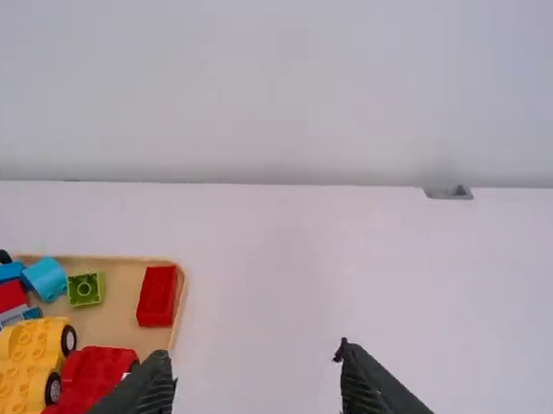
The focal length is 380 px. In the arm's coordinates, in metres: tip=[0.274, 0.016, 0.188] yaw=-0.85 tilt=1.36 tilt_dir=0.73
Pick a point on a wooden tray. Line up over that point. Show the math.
Wooden tray: pixel (115, 324)
Going straight down, the gripper lands: below the image
Error right in the image: about -0.146 m
Error up in the image: about 0.183 m
Image right, in the arm's axes = (cos(yaw), sin(yaw)) = (cos(-0.85), sin(-0.85)) = (0.660, -0.751)
Image up, in the arm's axes = (-sin(yaw), cos(yaw)) = (0.751, 0.660)
Move = error right * image right + error up * image up = -0.146 * (0.660, -0.751) + 0.183 * (0.751, 0.660) = (0.041, 0.230) m
Target = tip + move = (0.274, 0.016) + (0.041, 0.230) = (0.315, 0.246) m
Length of the move = sqrt(0.041^2 + 0.230^2) = 0.234 m
Lined up before moving (within 0.02 m)? 0.234 >= 0.02, so no
